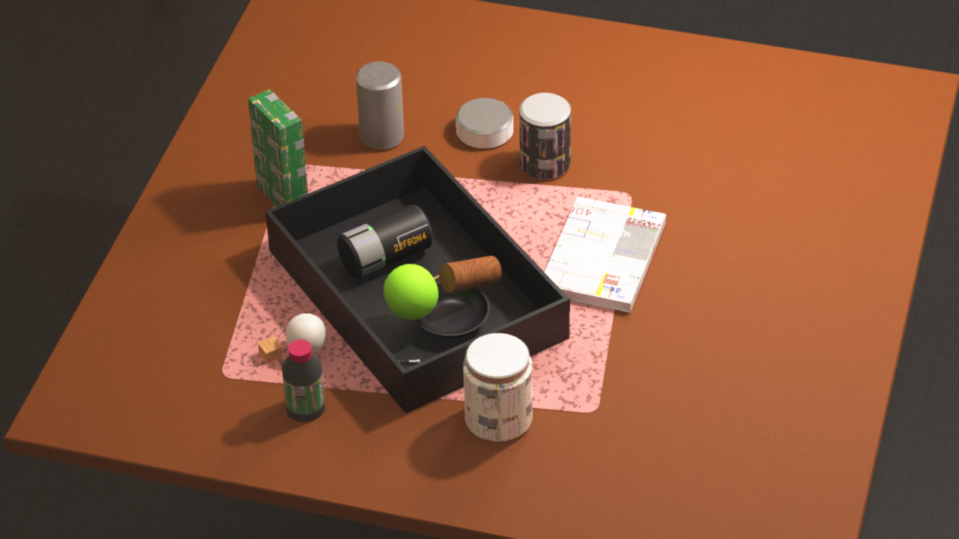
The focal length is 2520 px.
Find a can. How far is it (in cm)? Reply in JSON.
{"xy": [545, 135], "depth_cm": 361.8}
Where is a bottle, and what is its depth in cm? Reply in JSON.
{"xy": [303, 382], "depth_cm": 328.3}
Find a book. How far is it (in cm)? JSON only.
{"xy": [604, 253], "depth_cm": 353.5}
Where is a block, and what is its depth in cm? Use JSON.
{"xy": [270, 349], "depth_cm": 340.5}
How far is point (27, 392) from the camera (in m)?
4.233
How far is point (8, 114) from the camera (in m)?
4.771
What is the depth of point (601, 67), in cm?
386.9
